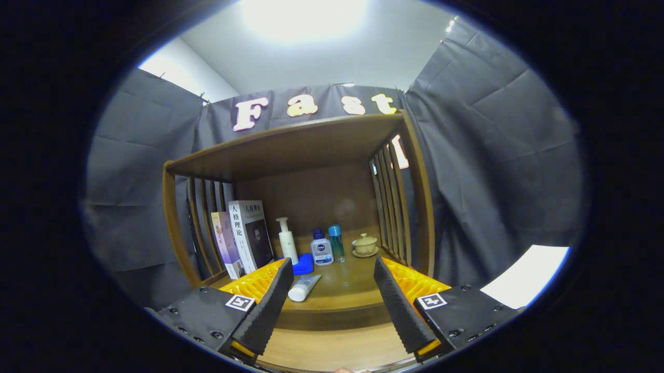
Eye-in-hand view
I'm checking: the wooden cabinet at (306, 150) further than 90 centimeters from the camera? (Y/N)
N
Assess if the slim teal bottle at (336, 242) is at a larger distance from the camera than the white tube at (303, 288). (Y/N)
Y
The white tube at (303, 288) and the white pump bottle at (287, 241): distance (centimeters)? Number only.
18.8
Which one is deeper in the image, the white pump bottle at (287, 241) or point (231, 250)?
white pump bottle at (287, 241)
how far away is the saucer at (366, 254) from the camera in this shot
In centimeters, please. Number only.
46.6
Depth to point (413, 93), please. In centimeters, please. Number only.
130.4
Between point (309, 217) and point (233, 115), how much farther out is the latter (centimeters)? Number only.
60.2
